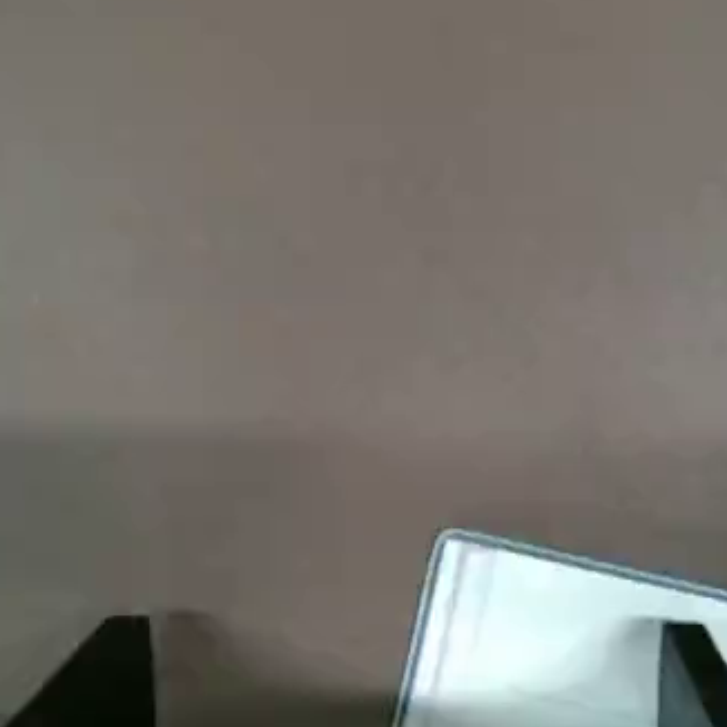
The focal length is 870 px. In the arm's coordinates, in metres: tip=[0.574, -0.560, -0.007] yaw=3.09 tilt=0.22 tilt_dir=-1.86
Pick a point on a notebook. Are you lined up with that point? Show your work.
Notebook: pixel (554, 696)
Where the gripper would land: (410, 631)
Gap right in the image: about 0.024 m
Gap up in the image: about -0.008 m
Image right, in the arm's axes = (cos(yaw), sin(yaw)) = (cos(3.09), sin(3.09)) = (-0.999, 0.052)
Image up, in the arm's axes = (-sin(yaw), cos(yaw)) = (-0.052, -0.999)
Move = gap right * image right + gap up * image up = 0.024 * (-0.999, 0.052) + (-0.008) * (-0.052, -0.999) = (-0.024, 0.009) m
Target = tip + move = (0.574, -0.560) + (-0.024, 0.009) = (0.550, -0.551) m
Length of the move = sqrt((-0.024)^2 + 0.009^2) = 0.026 m
Lined up (within 0.02 m)? 0.026 >= 0.02, so no
